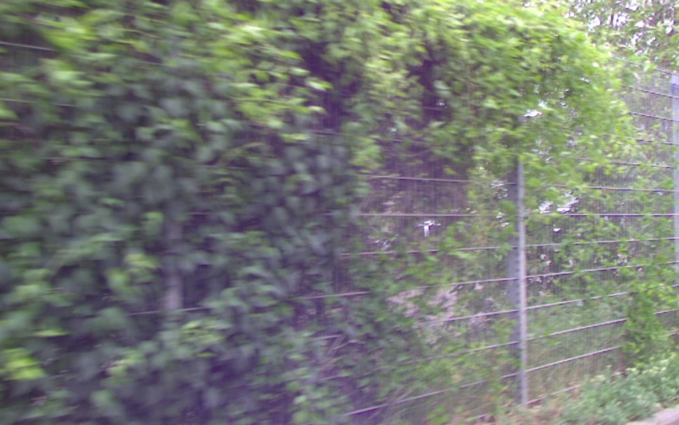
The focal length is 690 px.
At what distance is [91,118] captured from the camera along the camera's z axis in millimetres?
2646

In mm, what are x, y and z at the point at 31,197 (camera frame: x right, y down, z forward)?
(-1143, -55, 2538)

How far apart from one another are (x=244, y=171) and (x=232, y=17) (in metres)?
0.66

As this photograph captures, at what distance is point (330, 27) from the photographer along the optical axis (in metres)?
3.27

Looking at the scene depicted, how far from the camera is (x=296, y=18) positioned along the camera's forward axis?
121 inches

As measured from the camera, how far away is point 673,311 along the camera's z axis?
20.5 feet

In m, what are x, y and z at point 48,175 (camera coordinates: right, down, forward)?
(-1.06, -0.13, 2.48)

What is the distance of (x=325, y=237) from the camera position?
3436mm

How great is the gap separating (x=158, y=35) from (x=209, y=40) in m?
0.38

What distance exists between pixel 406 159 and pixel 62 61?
189cm

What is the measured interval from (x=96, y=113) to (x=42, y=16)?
1.28ft

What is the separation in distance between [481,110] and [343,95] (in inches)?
44.4

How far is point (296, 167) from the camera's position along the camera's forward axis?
3211mm

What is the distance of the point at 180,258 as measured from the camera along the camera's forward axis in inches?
111

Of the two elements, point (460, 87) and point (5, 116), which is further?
point (460, 87)

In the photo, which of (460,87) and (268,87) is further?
(460,87)

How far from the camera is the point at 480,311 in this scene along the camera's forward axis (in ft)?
25.2

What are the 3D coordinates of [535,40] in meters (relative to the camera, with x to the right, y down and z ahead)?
(1.20, -1.01, 4.26)

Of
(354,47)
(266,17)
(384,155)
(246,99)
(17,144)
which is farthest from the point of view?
(384,155)

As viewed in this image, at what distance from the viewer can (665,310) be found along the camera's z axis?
613 centimetres

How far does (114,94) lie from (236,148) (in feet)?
2.21

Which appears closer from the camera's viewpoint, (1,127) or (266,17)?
(1,127)

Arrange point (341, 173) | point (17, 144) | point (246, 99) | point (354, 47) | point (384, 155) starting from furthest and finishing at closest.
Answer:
point (384, 155), point (341, 173), point (354, 47), point (246, 99), point (17, 144)
